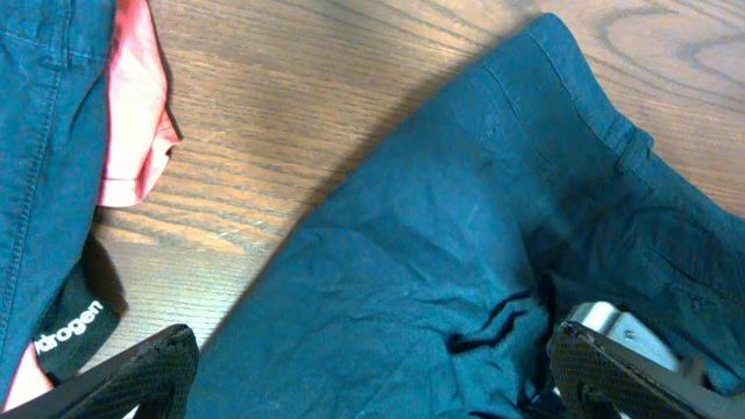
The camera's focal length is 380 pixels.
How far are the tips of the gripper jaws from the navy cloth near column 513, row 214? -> 26.0 cm.
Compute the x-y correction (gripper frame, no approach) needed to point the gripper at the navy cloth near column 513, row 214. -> 11.9 cm right, 7.4 cm down.
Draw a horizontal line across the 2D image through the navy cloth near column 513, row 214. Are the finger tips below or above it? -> Below.
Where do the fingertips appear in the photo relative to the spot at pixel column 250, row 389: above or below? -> Above.
